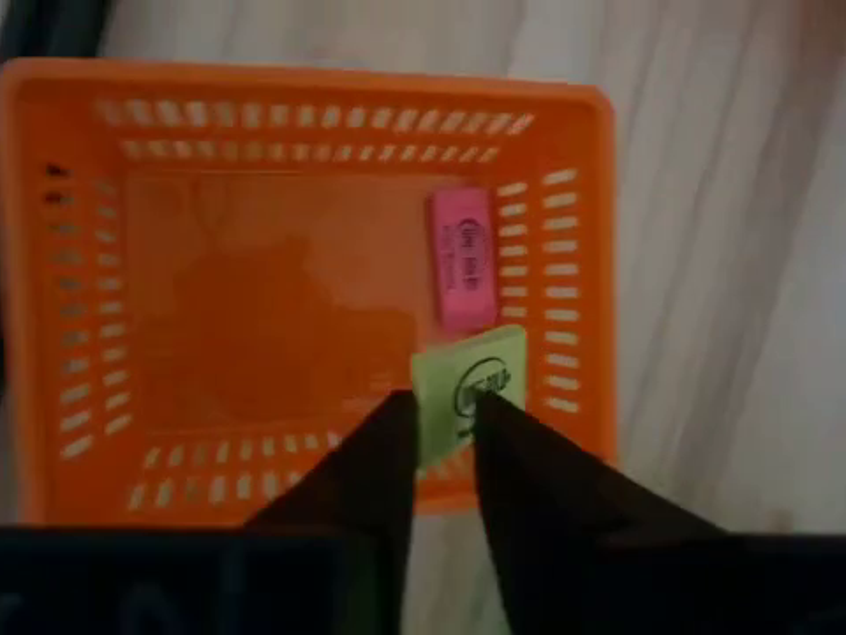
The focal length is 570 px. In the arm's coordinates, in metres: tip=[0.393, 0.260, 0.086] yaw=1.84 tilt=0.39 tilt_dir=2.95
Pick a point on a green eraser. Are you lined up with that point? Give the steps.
Green eraser: pixel (478, 364)
Going straight down, the gripper lands at: (454, 422)
Gap right in the picture ≈ 0.007 m
Gap up in the picture ≈ 0.011 m
Picture right, in the arm's axes = (cos(yaw), sin(yaw)) = (cos(1.84), sin(1.84)) = (-0.266, 0.964)
Picture up, in the arm's axes = (-sin(yaw), cos(yaw)) = (-0.964, -0.266)
Move = gap right × picture right + gap up × picture up = 0.007 × (-0.266, 0.964) + 0.011 × (-0.964, -0.266) = (-0.012, 0.004) m
Goal = tip + move = (0.393, 0.260) + (-0.012, 0.004) = (0.381, 0.264) m
Distance to move = √((-0.012)² + 0.004²) = 0.013 m
Lined up (within 0.02 m)? 0.013 < 0.02, so yes
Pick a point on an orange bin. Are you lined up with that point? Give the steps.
Orange bin: pixel (212, 187)
Going straight down, the gripper lands at: (454, 422)
Gap right in the picture ≈ -0.057 m
Gap up in the picture ≈ 0.061 m
Picture right, in the arm's axes = (cos(yaw), sin(yaw)) = (cos(1.84), sin(1.84)) = (-0.266, 0.964)
Picture up, in the arm's axes = (-sin(yaw), cos(yaw)) = (-0.964, -0.266)
Move = gap right × picture right + gap up × picture up = -0.057 × (-0.266, 0.964) + 0.061 × (-0.964, -0.266) = (-0.044, -0.071) m
Goal = tip + move = (0.393, 0.260) + (-0.044, -0.071) = (0.349, 0.189) m
Distance to move = √((-0.044)² + (-0.071)²) = 0.084 m
Lined up (within 0.02 m)? 0.084 ≥ 0.02, so no
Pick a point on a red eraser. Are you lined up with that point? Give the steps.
Red eraser: pixel (459, 203)
Going straight down, the gripper lands at: (454, 422)
Gap right in the picture ≈ 0.025 m
Gap up in the picture ≈ 0.060 m
Picture right, in the arm's axes = (cos(yaw), sin(yaw)) = (cos(1.84), sin(1.84)) = (-0.266, 0.964)
Picture up, in the arm's axes = (-sin(yaw), cos(yaw)) = (-0.964, -0.266)
Move = gap right × picture right + gap up × picture up = 0.025 × (-0.266, 0.964) + 0.060 × (-0.964, -0.266) = (-0.064, 0.008) m
Goal = tip + move = (0.393, 0.260) + (-0.064, 0.008) = (0.329, 0.268) m
Distance to move = √((-0.064)² + 0.008²) = 0.064 m
Lined up (within 0.02 m)? 0.064 ≥ 0.02, so no
